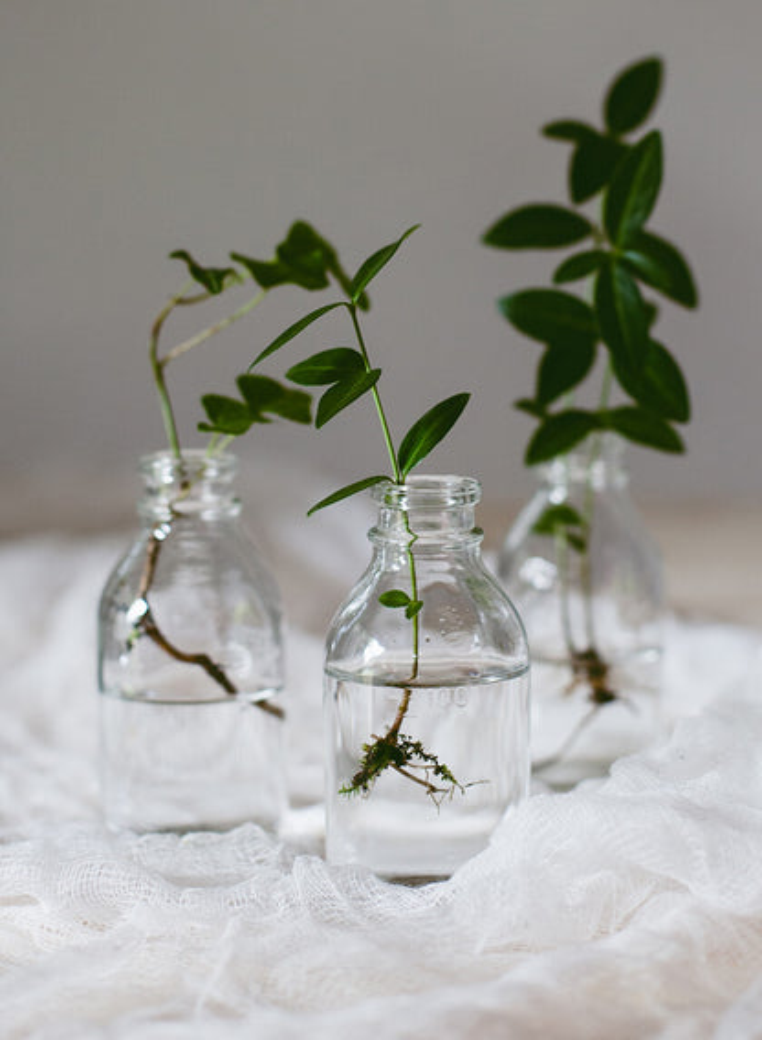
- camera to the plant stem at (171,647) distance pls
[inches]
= 25.7
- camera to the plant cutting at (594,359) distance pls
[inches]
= 27.1
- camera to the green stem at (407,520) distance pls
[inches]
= 23.4
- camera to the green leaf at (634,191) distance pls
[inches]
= 25.5
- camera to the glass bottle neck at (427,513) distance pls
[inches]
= 23.4
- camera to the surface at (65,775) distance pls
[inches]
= 29.6
